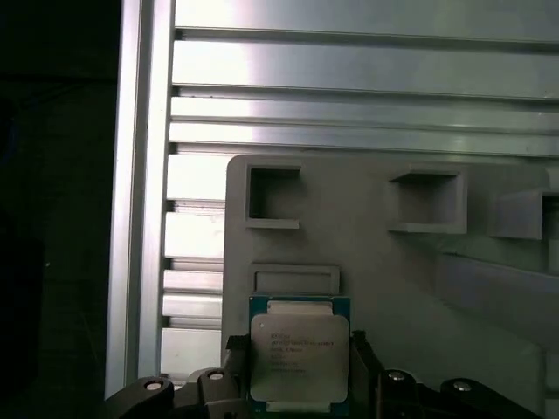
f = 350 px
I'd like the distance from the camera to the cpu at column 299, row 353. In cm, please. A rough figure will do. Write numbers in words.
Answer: Fifteen centimetres
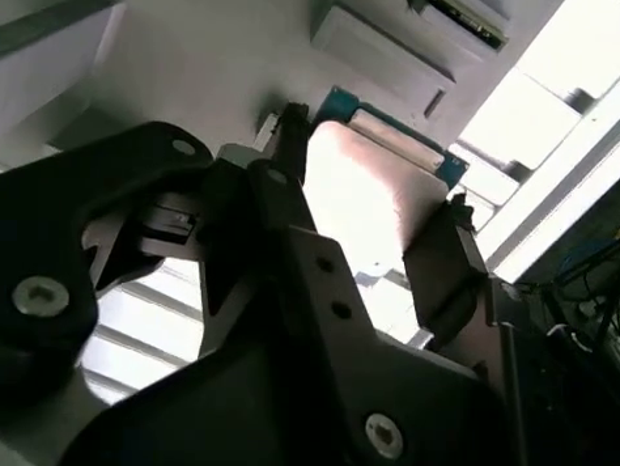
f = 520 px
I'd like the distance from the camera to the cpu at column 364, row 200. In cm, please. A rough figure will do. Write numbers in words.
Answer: Fourteen centimetres
